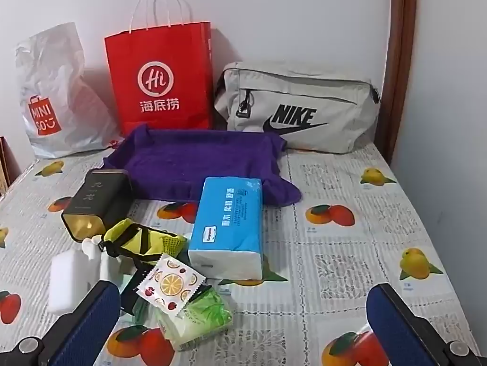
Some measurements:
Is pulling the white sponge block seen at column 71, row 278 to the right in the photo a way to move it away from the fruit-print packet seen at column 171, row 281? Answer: No
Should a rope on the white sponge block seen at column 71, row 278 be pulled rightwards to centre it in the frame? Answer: Yes
